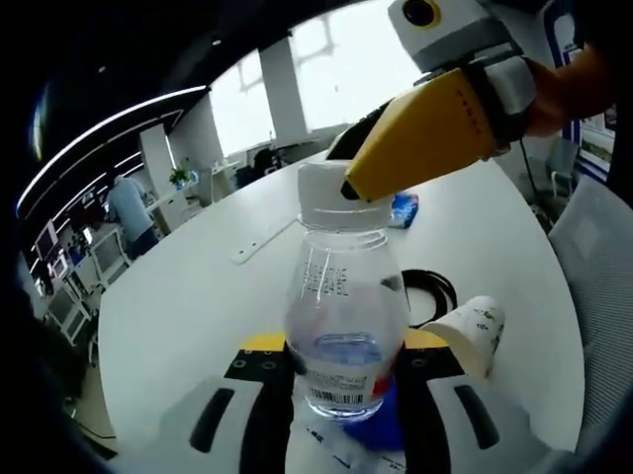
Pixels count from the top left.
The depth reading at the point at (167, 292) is 341 mm.
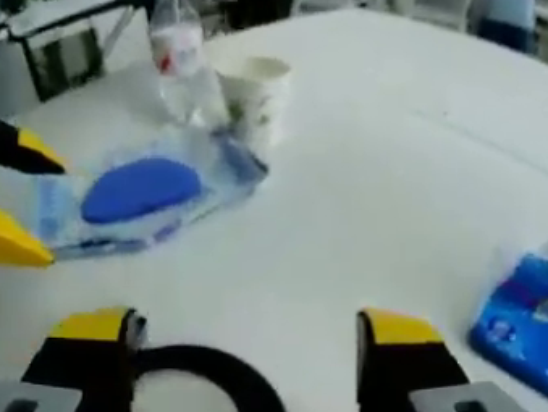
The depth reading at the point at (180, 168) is 312 mm.
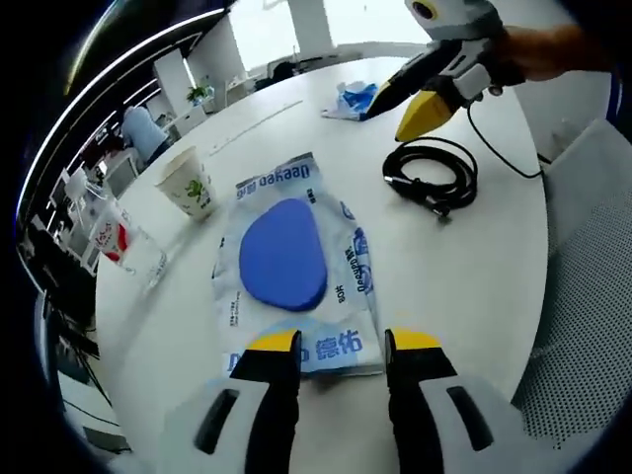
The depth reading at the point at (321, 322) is 134 mm.
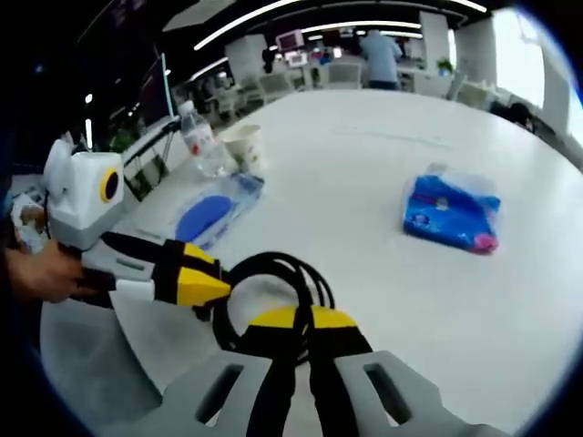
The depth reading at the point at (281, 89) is 2083 mm.
